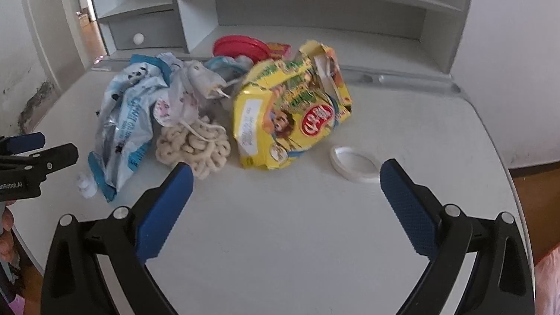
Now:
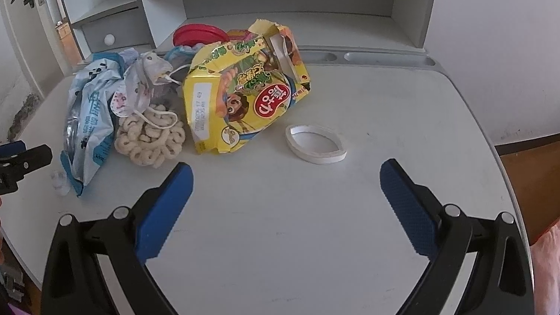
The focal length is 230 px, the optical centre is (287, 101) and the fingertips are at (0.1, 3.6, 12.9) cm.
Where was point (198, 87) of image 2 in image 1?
[249, 102]
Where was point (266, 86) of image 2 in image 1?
[311, 105]
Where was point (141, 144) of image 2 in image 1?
[185, 155]
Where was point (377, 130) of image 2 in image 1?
[411, 154]
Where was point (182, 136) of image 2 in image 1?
[228, 150]
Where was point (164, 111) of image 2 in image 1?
[210, 124]
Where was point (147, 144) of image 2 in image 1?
[192, 156]
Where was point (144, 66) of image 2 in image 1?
[190, 75]
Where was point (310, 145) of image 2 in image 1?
[353, 165]
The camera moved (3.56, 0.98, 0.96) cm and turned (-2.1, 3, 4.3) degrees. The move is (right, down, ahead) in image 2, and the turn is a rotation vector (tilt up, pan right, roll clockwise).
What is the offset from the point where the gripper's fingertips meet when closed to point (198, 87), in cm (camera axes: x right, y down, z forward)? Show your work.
Match in image 1: (249, 102)
Lens distortion: too large to triangulate
Estimated depth ≈ 19.9 cm
Right of the camera ≈ -8.1 cm
Down from the camera ≈ -1.3 cm
From the fingertips = (right, down, depth) − fingertips = (-8.1, -1.3, 19.9) − (0.1, 3.6, 12.9) = (-8.2, -4.9, 7.0) cm
Would closing now pinch that exact spot? no
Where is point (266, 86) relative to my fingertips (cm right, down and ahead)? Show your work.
Match in image 1: (311, 105)
Lens distortion: small
Corrected for the turn = (311, 105) rotated by (2.1, -3, -4.3) degrees = (299, 95)
Parallax in x = 299 − 266 = 33 px
Pixels from centre = 299 − 287 = 12 px
Depth = (focal length × move right − pixels from centre × move ahead) ÷ parallax = (230 × 3.56 − 12 × 0.96) ÷ 33 = (818.8 − 11.52) ÷ 33 = 807.28 ÷ 33 = 24.5 cm
Right of the camera = (x − centre x) × depth ÷ focal length = (266 − 287) × 24.5 ÷ 230 = -2.2 cm
Down from the camera = (y − centre y) × depth ÷ focal length = (86 − 101) × 24.5 ÷ 230 = -1.6 cm
From the fingertips = (right, down, depth) − fingertips = (-2.2, -1.6, 24.5) − (0.1, 3.6, 12.9) = (-2.3, -5.2, 11.6) cm
Would closing now pinch that exact spot? no
